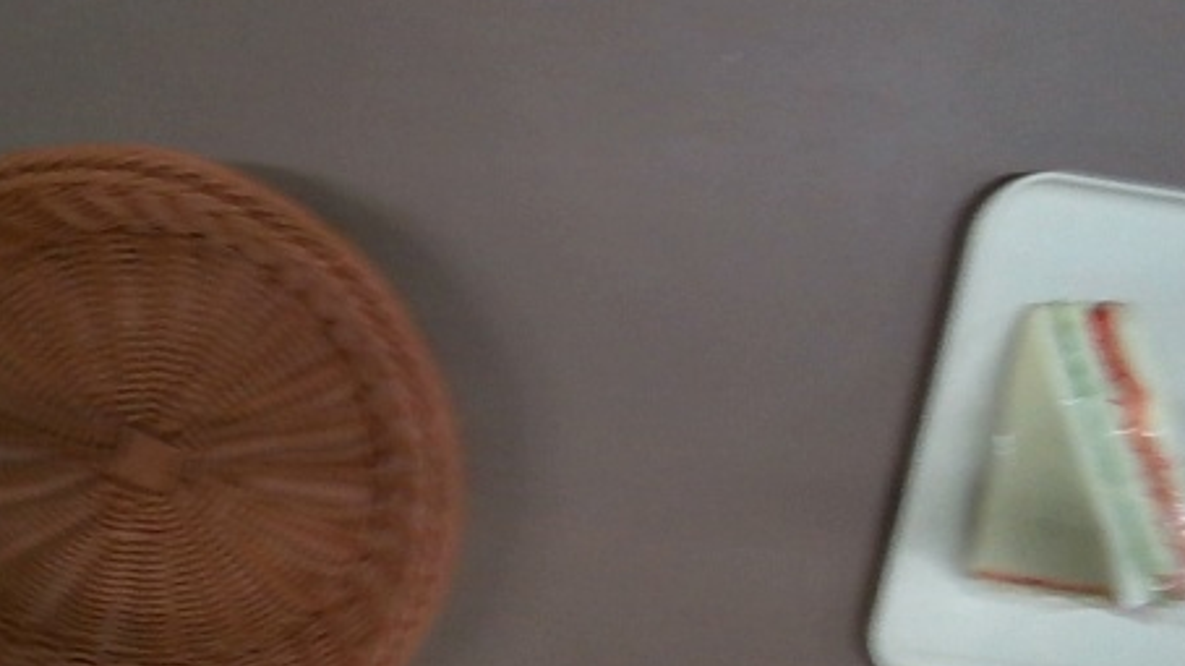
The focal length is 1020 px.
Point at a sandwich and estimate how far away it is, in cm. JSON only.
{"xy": [1087, 455], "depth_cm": 42.6}
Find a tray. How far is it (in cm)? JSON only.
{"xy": [1016, 651], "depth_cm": 51.6}
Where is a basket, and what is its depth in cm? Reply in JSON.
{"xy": [129, 455], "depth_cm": 48.2}
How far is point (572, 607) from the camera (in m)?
0.513
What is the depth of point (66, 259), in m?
0.453
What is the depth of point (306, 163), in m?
0.460
